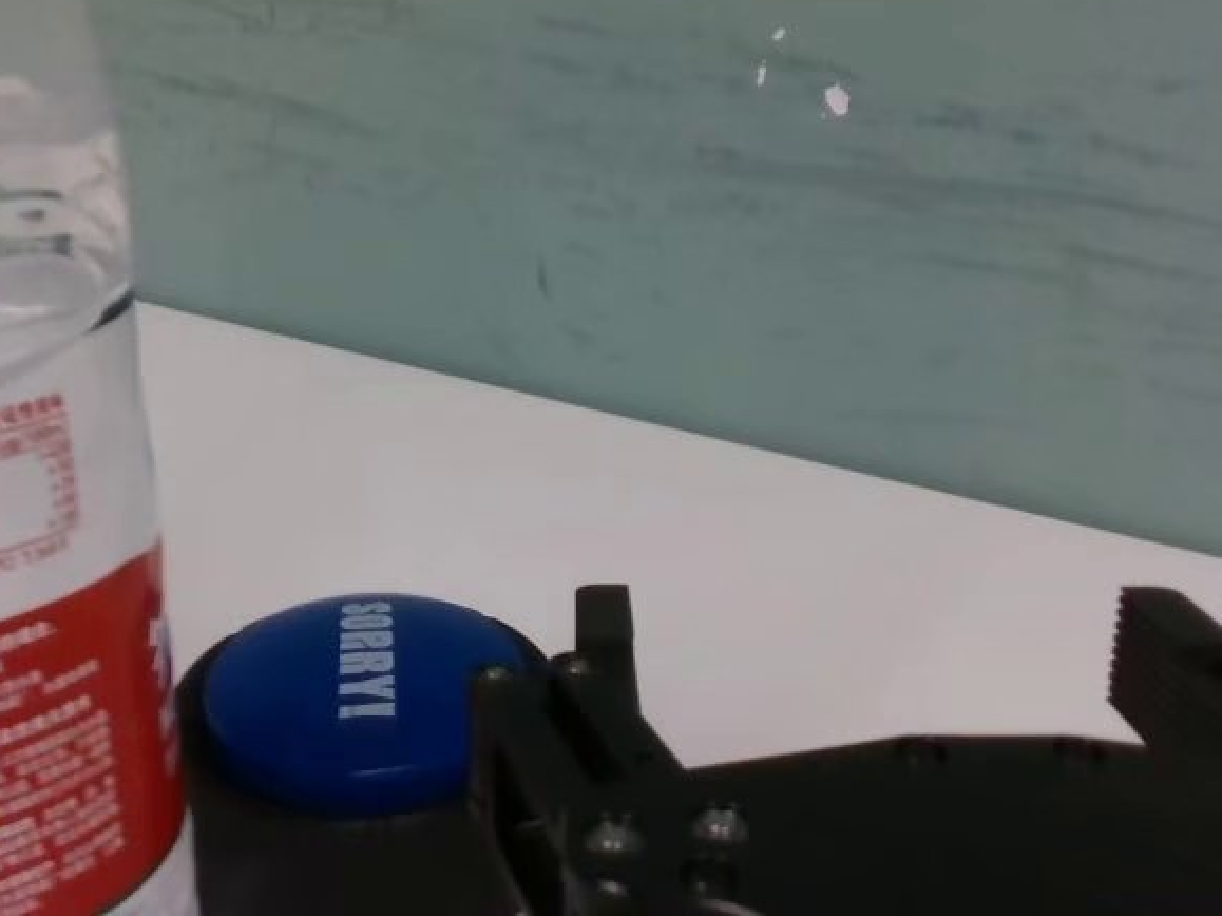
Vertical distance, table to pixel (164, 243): 2.8 centimeters
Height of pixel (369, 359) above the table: 0.0 centimeters
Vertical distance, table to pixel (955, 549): 0.0 centimeters
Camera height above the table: 18.7 centimeters
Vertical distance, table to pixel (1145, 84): 13.6 centimeters
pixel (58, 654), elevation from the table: 8.7 centimeters
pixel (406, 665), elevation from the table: 4.3 centimeters
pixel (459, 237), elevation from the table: 5.6 centimeters
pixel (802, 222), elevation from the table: 8.3 centimeters
